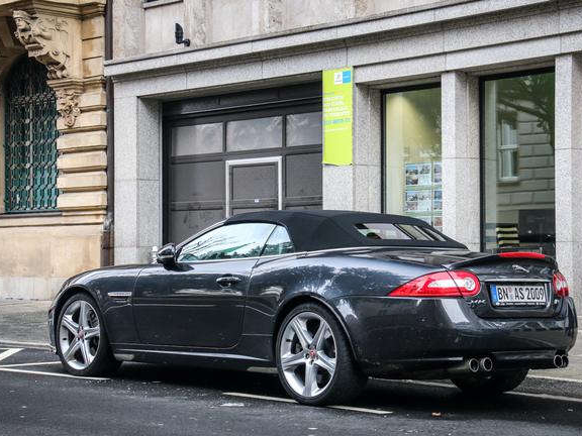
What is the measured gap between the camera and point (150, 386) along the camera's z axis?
794 centimetres

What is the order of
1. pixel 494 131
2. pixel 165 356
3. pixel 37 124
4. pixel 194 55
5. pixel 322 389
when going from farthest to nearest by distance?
pixel 37 124
pixel 194 55
pixel 494 131
pixel 165 356
pixel 322 389

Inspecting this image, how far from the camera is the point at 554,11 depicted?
12.4m

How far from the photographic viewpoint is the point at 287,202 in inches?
639

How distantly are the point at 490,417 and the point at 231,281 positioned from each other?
215 cm

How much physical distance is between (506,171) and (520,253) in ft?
23.5

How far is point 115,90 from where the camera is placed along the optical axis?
18.1m

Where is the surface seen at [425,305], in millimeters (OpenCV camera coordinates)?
(844, 547, 6176)

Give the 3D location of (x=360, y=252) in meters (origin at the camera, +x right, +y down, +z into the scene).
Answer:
(0.48, 0.24, 6.88)

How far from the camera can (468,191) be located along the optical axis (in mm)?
13743

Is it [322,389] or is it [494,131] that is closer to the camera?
[322,389]

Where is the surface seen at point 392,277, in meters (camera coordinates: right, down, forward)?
(0.66, 0.38, 6.38)

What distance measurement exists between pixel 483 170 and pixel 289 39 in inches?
145

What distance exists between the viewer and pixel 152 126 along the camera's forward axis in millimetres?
17930

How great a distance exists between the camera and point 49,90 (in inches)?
781

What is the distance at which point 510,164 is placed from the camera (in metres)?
13.6

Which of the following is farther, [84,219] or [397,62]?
[84,219]

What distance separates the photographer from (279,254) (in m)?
7.29

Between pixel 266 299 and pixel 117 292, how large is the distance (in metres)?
1.72

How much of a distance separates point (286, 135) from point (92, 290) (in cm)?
815

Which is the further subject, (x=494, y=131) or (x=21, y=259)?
(x=21, y=259)

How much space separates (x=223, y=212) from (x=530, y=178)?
230 inches

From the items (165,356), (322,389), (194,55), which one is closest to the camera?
(322,389)
